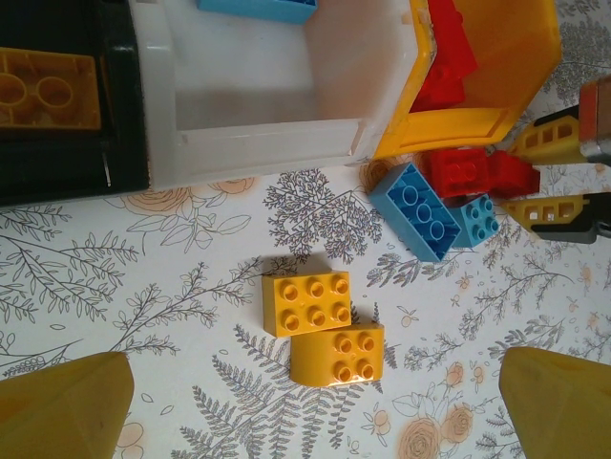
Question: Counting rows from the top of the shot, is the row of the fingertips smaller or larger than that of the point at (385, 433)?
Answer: smaller

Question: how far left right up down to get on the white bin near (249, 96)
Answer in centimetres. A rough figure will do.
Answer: left 4 cm; up 5 cm

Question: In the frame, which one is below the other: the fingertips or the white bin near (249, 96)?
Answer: the fingertips

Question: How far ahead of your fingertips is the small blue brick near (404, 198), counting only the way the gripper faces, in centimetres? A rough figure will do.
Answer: 15 cm

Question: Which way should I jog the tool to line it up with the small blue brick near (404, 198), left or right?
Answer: right

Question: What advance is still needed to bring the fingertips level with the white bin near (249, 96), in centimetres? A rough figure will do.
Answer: 16 cm

